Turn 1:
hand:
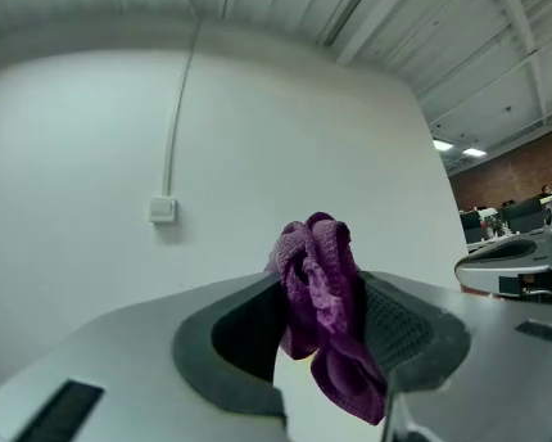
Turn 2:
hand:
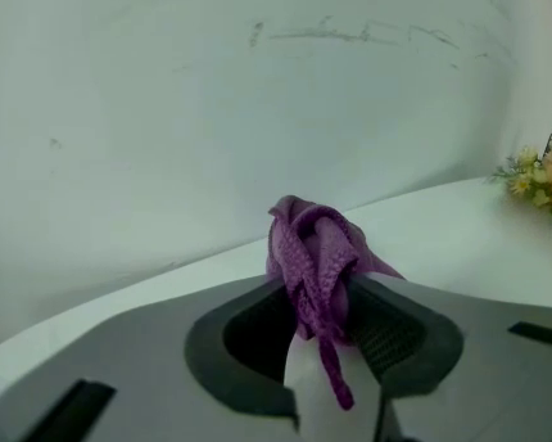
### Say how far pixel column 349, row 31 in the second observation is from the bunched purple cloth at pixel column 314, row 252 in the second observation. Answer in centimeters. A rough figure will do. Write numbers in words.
fifteen centimetres

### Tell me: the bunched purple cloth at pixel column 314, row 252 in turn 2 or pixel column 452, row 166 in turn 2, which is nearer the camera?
the bunched purple cloth at pixel column 314, row 252 in turn 2

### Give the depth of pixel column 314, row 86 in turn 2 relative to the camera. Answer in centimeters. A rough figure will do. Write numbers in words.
eleven centimetres

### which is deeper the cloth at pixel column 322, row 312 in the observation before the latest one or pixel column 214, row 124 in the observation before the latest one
pixel column 214, row 124 in the observation before the latest one

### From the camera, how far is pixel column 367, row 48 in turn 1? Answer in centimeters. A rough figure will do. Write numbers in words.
one hundred eight centimetres

